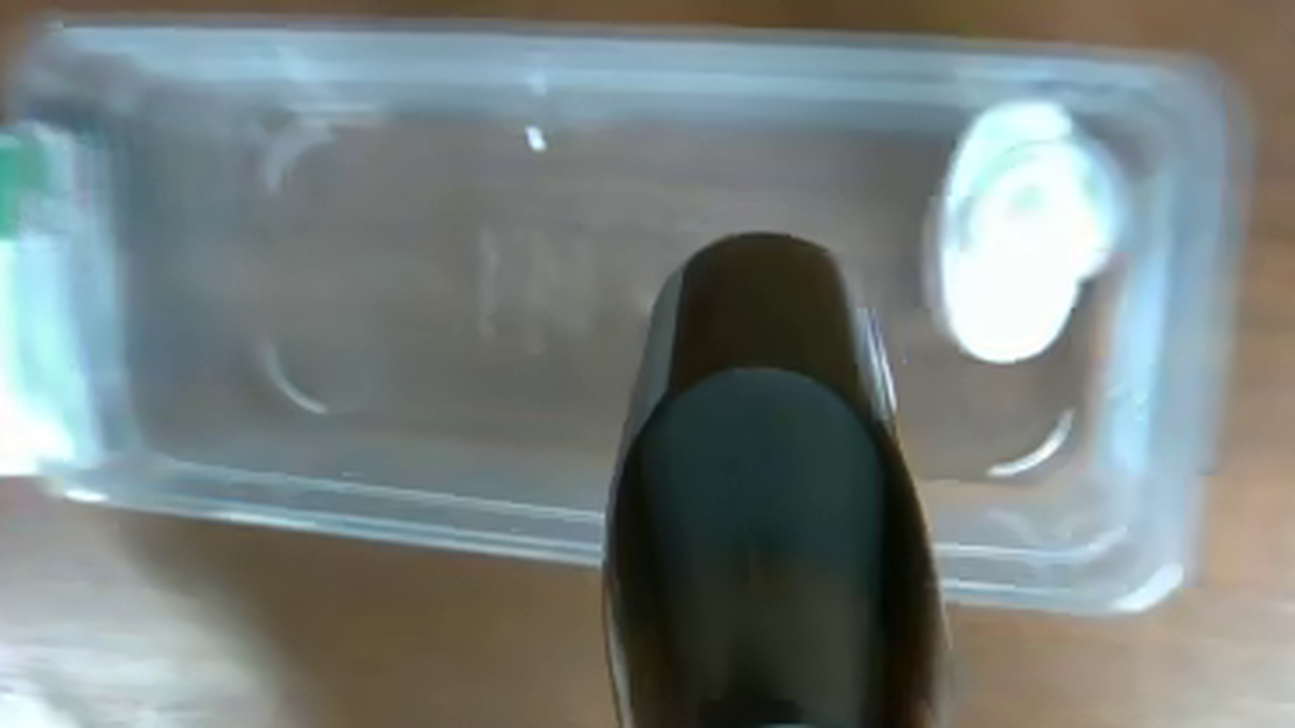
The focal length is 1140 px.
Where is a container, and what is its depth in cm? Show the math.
Position in the image: (365, 218)
Edges: (597, 559), (631, 32)
Size in pixels = √((631 − 597)² + (559 − 32)²) = 528 px
Actual size ≈ 18.1 cm
Distance = focal length × actual size ÷ size in pixels = 1140 × 18.1 ÷ 528 = 39.1 cm
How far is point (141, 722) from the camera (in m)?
0.45
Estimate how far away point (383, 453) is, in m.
0.41
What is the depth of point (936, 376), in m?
0.37
